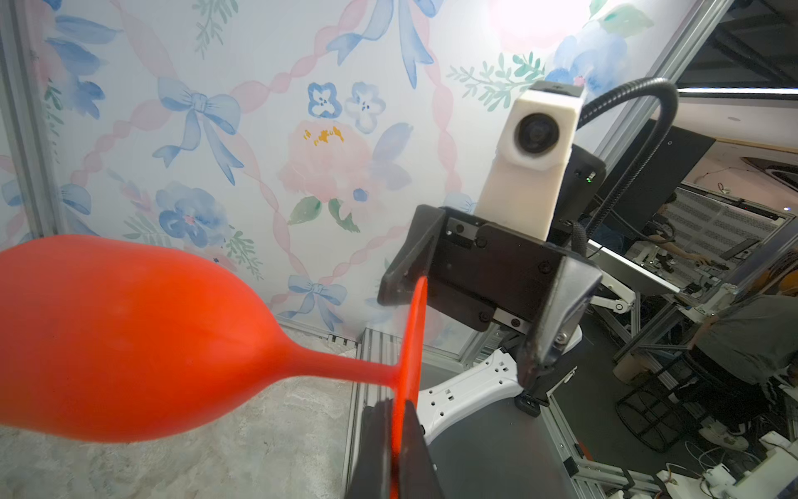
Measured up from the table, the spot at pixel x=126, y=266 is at 16in.
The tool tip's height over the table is 17in.
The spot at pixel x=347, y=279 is 5in above the table.
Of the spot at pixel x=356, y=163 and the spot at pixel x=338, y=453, the spot at pixel x=338, y=453 is lower.
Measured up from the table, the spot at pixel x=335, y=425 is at 0in.
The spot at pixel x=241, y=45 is 19in above the table.
